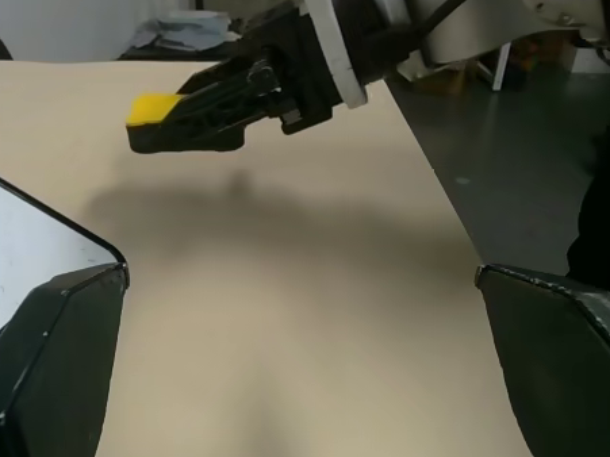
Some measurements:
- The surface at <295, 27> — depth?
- That's 9.7 in.
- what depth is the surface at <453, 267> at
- Depth: 10.8 in.
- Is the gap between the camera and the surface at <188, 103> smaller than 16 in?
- Yes.
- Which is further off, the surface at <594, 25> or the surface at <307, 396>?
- The surface at <594, 25> is the farther one.
